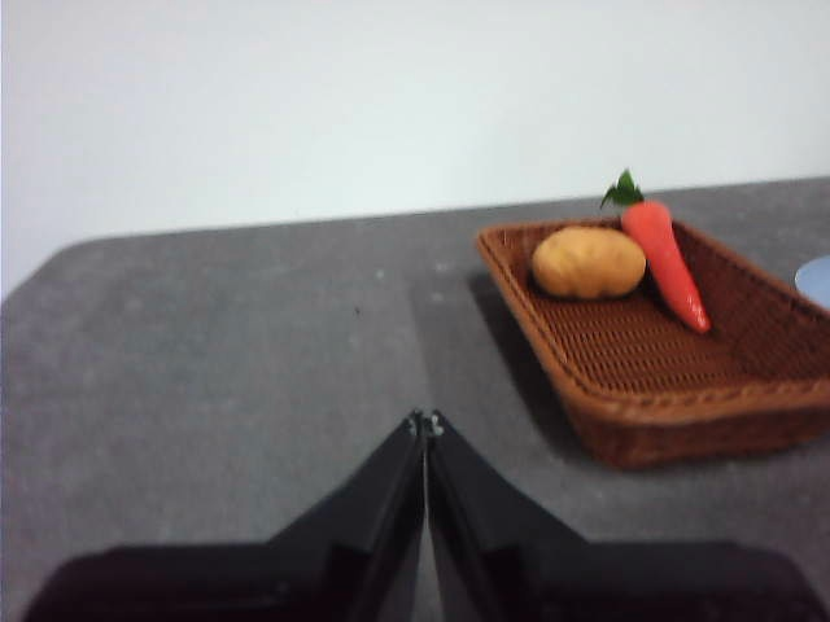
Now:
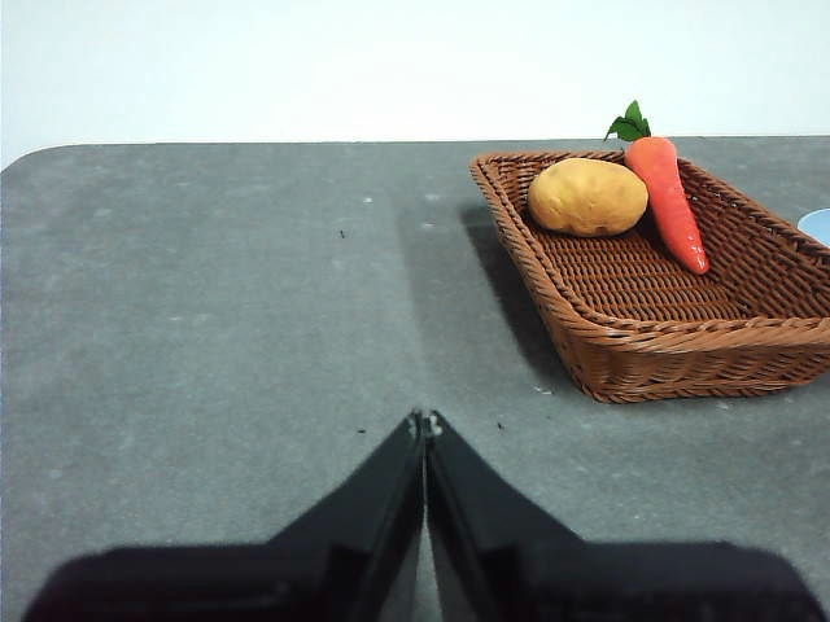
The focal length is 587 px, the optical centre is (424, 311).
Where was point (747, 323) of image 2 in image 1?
[743, 391]
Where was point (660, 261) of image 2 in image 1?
[663, 320]
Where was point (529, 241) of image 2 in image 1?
[531, 315]
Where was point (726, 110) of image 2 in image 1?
[721, 162]
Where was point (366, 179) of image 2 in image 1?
[377, 254]
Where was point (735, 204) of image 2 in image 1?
[731, 263]
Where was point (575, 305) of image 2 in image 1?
[578, 380]
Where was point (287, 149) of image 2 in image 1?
[302, 228]
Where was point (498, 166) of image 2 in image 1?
[501, 238]
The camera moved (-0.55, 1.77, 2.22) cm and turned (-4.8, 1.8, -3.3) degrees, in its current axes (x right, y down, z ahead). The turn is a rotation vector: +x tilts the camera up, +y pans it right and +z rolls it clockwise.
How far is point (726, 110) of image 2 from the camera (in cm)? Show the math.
Match in image 1: (721, 162)
Lens distortion: small
Corrected for the turn = (721, 162) rotated by (4.8, -1.8, 3.3) degrees = (714, 128)
Shift in y = 128 - 110 = 18 px
Pixels from centre = 128 - 311 = -183 px
Depth = (focal length * move down - pixels from centre * move ahead) / shift = (587 * 1.77 - (-183) * 2.22) / 18 = (1038.99 - (-406.26)) / 18 = 1445.25 / 18 = 80.3 cm
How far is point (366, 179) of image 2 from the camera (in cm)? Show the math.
Match in image 1: (377, 254)
Lens distortion: small
Corrected for the turn = (377, 254) rotated by (4.8, -1.8, 3.3) degrees = (363, 200)
Shift in y = 200 - 179 = 21 px
Pixels from centre = 200 - 311 = -111 px
Depth = (focal length * move down - pixels from centre * move ahead) / shift = (587 * 1.77 - (-111) * 2.22) / 21 = (1038.99 - (-246.42)) / 21 = 1285.41 / 21 = 61.2 cm
